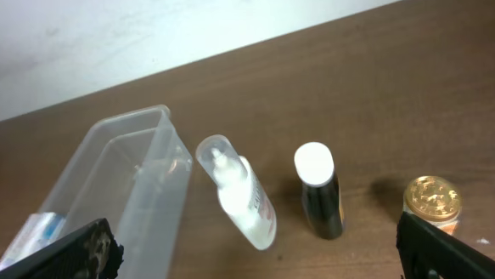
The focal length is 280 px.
1. Which one's closer to my fingers, the jar near x=431, y=197 or the dark bottle?
The dark bottle
